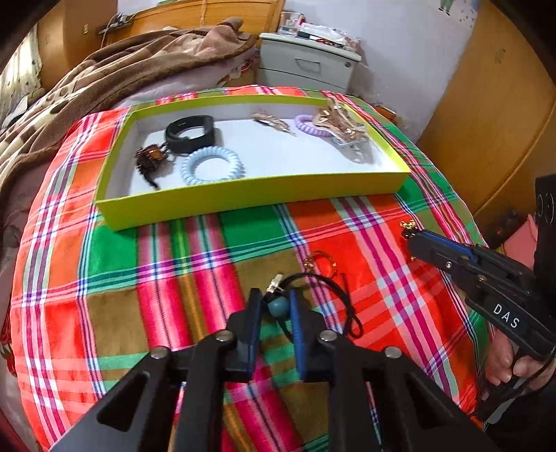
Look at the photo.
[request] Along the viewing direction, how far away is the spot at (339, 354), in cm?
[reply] 6.7 centimeters
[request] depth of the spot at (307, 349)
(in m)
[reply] 0.074 meters
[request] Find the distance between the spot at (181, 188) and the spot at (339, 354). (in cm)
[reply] 12.2 centimeters
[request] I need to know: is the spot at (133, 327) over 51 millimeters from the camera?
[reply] yes
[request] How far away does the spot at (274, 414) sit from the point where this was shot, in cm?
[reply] 9.0 centimeters
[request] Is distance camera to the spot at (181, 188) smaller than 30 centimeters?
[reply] yes
